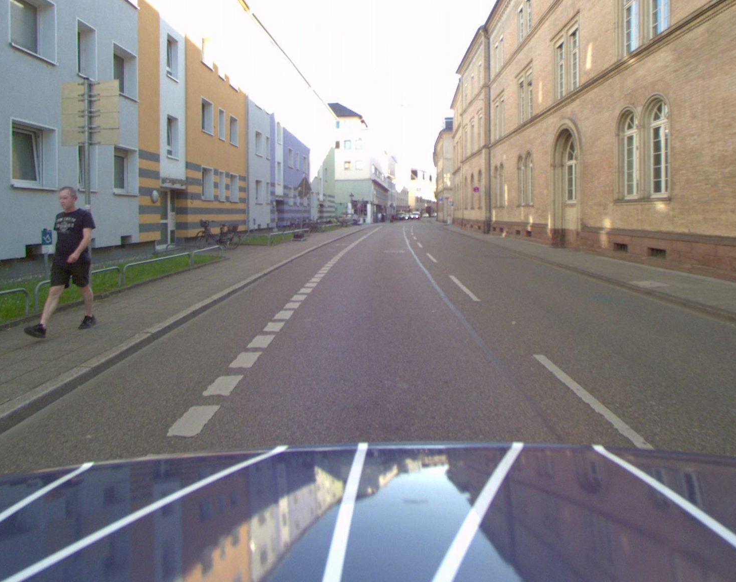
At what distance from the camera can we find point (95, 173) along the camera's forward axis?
11132mm

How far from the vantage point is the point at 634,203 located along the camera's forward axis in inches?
505

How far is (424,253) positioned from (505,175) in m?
12.3

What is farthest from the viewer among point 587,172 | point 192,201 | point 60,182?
point 192,201

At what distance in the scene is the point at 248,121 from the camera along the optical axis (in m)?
22.8

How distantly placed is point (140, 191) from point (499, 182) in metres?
22.5

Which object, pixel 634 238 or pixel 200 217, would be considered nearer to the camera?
pixel 634 238

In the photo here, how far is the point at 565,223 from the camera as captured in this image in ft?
62.5

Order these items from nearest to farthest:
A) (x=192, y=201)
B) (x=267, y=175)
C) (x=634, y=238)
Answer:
1. (x=634, y=238)
2. (x=192, y=201)
3. (x=267, y=175)

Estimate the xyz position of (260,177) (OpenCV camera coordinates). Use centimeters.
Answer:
(-616, -649, 2538)

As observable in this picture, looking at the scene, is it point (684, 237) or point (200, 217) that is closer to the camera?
point (684, 237)

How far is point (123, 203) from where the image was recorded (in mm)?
12407

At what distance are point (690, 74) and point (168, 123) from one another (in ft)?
51.0

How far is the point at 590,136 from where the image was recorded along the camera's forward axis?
15.2 meters

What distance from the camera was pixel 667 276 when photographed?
11.3 metres

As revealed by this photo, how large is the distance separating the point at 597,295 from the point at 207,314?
25.0ft

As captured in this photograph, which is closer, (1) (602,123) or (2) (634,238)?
(2) (634,238)

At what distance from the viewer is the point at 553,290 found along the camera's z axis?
10.0 m

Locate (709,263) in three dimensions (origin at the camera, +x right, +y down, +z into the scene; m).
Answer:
(7.40, -0.65, 10.05)

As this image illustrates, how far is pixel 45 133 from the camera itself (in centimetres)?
937

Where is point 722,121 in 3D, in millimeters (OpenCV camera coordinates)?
(7412, -3552, 9206)

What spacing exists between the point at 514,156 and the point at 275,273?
690 inches

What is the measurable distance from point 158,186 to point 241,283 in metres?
6.09
